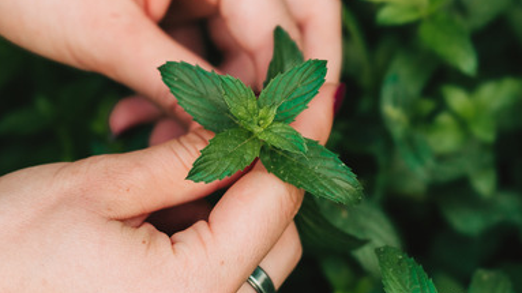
(1) Distance of the mint sprig near column 262, row 123 from the lens? Answer in centimetres.
Solution: 35.8 centimeters.
